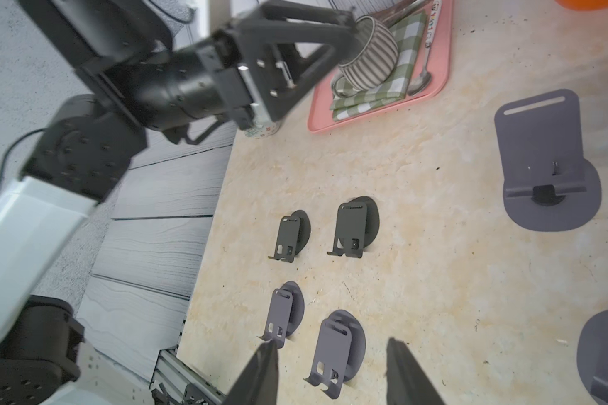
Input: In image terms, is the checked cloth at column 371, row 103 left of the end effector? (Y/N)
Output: N
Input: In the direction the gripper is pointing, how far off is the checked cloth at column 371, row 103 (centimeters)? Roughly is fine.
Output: I'd say 45 centimeters.
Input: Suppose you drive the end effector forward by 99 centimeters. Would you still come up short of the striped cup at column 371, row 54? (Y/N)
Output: N
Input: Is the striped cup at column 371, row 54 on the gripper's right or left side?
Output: I'd say right.
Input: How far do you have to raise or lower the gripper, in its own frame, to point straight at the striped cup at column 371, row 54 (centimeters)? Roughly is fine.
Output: You'd move 7 centimeters up.
